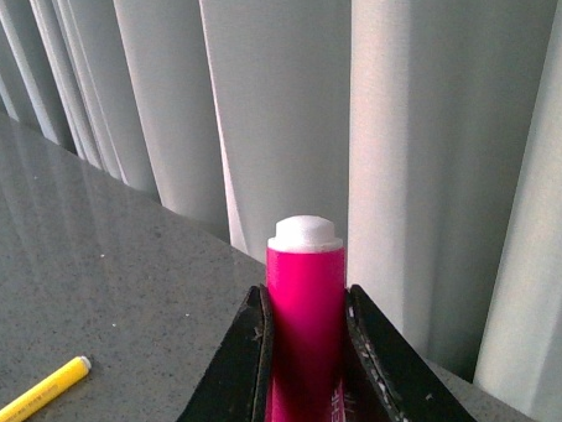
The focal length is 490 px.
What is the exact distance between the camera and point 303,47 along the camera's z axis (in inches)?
14.43

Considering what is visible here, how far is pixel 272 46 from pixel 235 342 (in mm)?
323

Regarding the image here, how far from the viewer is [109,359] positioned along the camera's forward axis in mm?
402

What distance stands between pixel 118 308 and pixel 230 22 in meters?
0.274

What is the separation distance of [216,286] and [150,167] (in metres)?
0.228

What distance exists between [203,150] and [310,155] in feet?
0.486

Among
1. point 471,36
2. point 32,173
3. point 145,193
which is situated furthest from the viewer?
point 32,173

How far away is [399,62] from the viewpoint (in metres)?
0.282

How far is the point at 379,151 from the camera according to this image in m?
0.317

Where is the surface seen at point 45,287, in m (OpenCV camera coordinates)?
(-0.238, 0.078, 0.486)

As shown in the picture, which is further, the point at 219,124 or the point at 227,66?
the point at 219,124

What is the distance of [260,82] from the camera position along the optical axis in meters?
0.387

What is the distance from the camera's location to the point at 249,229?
482 millimetres

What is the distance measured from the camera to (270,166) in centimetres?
43.1

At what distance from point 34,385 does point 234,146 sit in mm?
255

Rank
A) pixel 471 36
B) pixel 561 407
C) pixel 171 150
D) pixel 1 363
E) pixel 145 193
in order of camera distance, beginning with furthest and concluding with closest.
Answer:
pixel 145 193 → pixel 171 150 → pixel 1 363 → pixel 561 407 → pixel 471 36

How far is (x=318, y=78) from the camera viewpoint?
0.379m

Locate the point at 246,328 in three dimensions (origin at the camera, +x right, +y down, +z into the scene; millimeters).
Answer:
(-6, 20, 84)

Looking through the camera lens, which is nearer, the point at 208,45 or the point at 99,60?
the point at 208,45

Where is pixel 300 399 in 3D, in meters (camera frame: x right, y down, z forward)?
(0.003, 0.035, 0.093)

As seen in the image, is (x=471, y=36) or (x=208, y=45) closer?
(x=471, y=36)

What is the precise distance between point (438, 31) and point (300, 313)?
239mm

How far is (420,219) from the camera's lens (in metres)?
0.343
